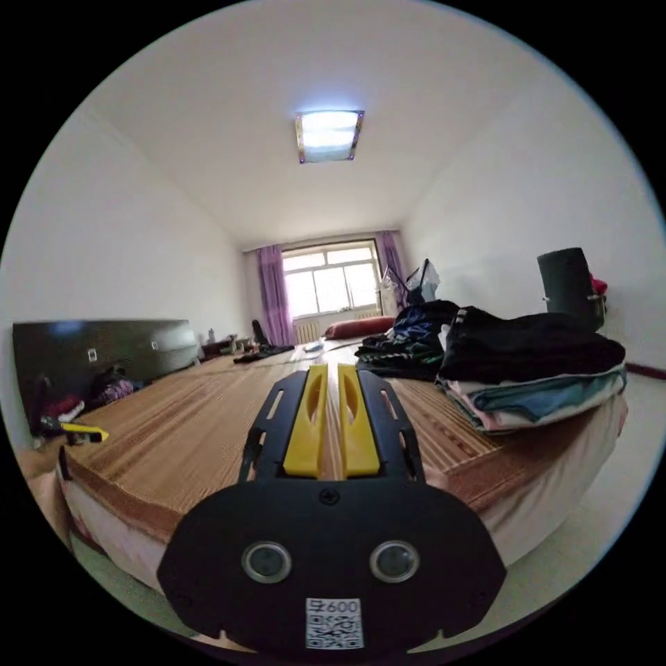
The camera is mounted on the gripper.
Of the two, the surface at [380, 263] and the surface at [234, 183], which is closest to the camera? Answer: surface at [234, 183]
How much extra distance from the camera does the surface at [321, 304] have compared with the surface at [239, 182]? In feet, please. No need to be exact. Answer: 9
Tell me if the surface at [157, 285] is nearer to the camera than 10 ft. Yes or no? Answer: Yes.
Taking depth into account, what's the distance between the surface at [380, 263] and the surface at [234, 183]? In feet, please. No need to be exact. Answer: 12
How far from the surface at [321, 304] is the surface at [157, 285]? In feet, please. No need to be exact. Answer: 13
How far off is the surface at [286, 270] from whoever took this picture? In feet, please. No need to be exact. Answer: 16
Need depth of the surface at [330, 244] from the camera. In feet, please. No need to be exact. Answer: 16
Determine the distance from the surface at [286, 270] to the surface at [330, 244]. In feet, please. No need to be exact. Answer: 4
